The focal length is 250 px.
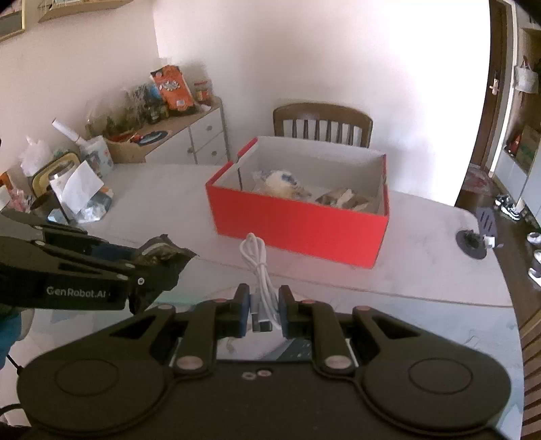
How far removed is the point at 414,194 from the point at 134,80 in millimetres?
1540

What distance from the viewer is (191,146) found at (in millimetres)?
1004

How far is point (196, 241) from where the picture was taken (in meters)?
0.451

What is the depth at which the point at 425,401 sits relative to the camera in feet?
0.120

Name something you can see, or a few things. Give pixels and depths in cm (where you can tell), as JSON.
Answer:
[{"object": "red box", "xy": [298, 223], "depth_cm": 36.5}, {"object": "coiled white USB cable", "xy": [259, 267]}, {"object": "small black disc", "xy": [473, 240], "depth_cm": 38.8}, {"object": "sideboard", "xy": [189, 135], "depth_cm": 97.2}]

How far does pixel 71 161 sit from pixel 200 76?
2.766 ft

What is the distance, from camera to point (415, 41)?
2.210 ft

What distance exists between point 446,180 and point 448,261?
0.954 m

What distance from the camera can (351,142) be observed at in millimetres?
1060

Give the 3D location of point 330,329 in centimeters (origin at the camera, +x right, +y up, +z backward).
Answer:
(2.1, -3.1, -7.4)

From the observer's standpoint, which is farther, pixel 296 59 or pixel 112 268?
pixel 296 59

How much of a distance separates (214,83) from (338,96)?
0.611 m

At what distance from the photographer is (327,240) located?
368 millimetres

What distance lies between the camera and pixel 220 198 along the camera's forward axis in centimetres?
39.4

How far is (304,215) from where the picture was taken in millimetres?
350

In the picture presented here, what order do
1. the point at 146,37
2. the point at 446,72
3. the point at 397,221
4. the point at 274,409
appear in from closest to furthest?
the point at 274,409 → the point at 397,221 → the point at 446,72 → the point at 146,37

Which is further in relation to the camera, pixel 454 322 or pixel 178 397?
pixel 454 322

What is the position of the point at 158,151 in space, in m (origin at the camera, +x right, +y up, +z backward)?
(-0.380, 0.283, -0.807)
